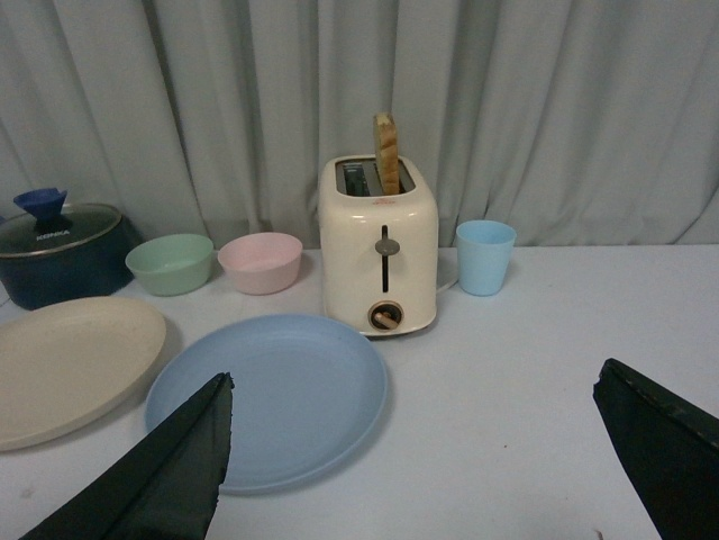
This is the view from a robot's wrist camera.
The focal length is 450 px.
### Say whether I should move up or down, in my camera's view, to point at the blue plate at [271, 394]. Return JSON.
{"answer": "down"}

### What's the horizontal offset of the blue plate from the tool tip in this view (m)? Return JSON. Positive means left.
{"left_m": 0.098}

